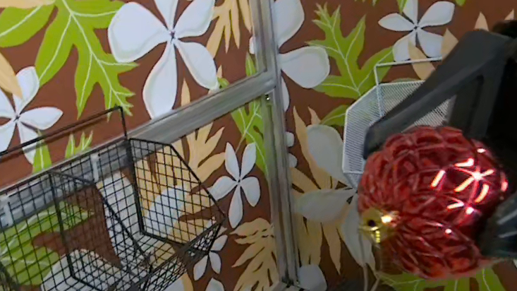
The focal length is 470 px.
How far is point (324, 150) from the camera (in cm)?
86.4
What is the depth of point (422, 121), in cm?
21.7
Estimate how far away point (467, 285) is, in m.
0.772
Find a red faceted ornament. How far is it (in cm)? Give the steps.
Location: (434, 180)
Edges: (402, 270), (453, 127)
Apparent span = sqrt((453 - 402)^2 + (270 - 127)^2) = 152 px
Actual span: about 5.3 cm
Distance from the camera = focal length * actual span / apparent span = 470 * 5.3 / 152 = 16.4 cm
